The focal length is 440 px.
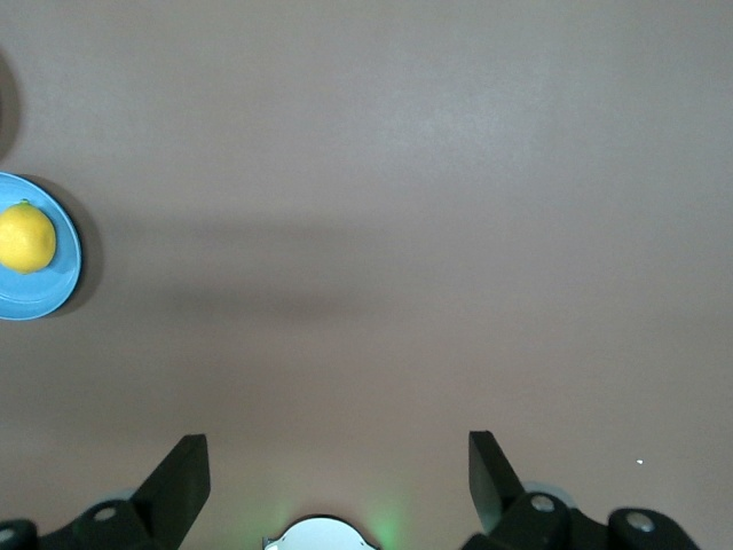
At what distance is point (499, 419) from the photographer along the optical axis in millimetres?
654

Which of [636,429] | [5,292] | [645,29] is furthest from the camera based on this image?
[636,429]

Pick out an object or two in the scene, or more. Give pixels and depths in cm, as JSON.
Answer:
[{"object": "lemon", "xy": [25, 238], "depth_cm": 53.9}, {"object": "blue plate", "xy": [39, 299], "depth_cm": 60.5}]

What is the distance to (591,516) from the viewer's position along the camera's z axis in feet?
2.280

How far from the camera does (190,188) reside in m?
0.575

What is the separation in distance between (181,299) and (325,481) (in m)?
0.354

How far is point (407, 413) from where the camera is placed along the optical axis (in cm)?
65.4

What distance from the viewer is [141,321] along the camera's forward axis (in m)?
0.624

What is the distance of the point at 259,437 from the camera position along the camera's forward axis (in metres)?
0.668

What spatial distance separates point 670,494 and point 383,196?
64.0 cm

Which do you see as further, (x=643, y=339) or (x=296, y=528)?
(x=296, y=528)

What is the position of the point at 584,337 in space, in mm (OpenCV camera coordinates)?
(302, 85, 619)

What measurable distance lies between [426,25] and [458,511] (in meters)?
0.696

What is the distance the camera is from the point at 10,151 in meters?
0.567

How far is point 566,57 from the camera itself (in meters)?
0.528

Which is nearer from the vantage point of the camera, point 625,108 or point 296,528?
point 625,108

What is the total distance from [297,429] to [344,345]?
0.154 m

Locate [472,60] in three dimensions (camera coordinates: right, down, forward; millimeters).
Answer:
(124, -261, 531)
